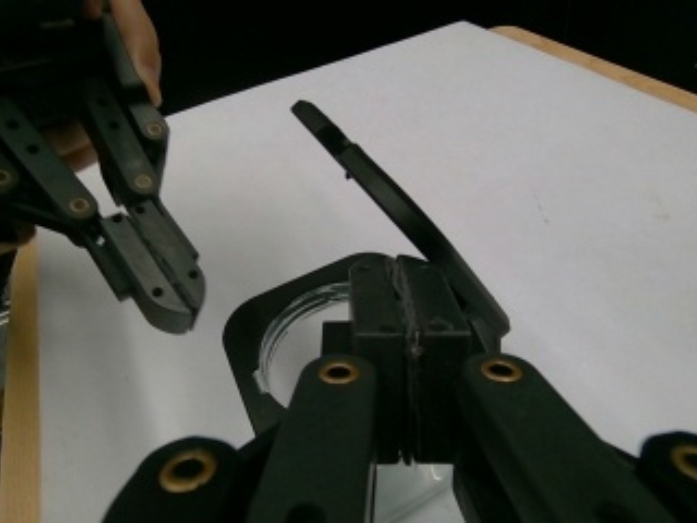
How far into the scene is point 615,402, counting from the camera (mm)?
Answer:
218
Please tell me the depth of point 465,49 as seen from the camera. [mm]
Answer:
506
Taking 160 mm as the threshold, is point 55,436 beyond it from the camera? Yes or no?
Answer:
Yes.
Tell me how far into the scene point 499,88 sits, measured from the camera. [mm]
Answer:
437
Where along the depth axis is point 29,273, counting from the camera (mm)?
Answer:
333
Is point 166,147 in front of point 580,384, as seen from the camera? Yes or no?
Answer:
Yes.
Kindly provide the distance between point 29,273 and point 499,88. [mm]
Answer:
416
